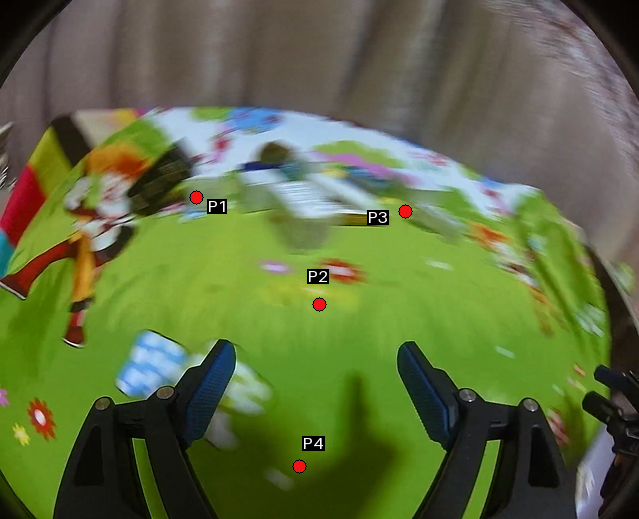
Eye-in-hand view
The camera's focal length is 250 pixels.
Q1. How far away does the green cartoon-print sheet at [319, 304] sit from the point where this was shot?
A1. 19.2 cm

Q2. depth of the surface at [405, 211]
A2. 34.1 cm

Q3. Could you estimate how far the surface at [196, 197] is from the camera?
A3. 23.5 cm

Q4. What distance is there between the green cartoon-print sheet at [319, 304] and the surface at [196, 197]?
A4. 17.5 cm

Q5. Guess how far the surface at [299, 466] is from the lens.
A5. 10.7 cm

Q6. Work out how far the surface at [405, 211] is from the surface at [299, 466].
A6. 34.0 cm

